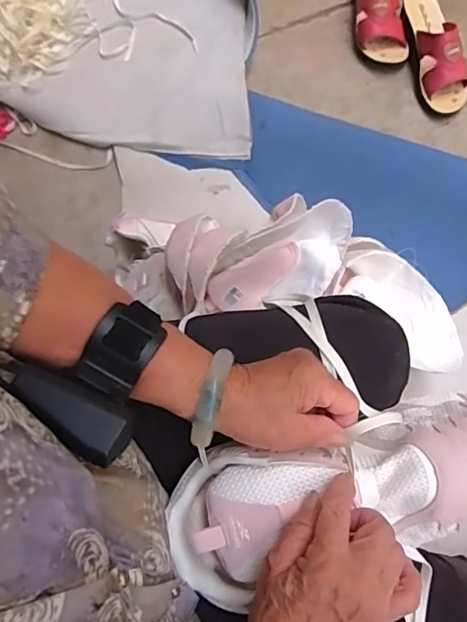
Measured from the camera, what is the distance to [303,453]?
352 millimetres

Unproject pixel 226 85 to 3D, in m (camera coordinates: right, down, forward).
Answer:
(0.001, -0.369, 0.910)

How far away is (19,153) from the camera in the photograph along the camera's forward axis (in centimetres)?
100.1

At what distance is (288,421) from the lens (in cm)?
30.4

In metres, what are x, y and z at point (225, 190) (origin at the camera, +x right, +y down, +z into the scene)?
(-0.003, -0.197, 0.909)

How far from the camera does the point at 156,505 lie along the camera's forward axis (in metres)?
0.344

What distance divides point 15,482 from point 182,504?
166mm

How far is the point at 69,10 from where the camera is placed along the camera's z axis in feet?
3.359

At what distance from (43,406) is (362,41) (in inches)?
34.66

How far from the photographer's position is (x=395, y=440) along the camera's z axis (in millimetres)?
374

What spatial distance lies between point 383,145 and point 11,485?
2.574 ft

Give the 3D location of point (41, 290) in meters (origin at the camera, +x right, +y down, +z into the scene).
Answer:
(-0.102, -0.006, 0.294)

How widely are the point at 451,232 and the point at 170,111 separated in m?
0.517

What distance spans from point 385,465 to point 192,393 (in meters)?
0.158

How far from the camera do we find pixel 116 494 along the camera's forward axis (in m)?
0.321

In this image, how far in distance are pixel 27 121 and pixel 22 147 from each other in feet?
0.150

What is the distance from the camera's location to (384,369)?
1.247ft

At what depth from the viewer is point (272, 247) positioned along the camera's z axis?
603 millimetres
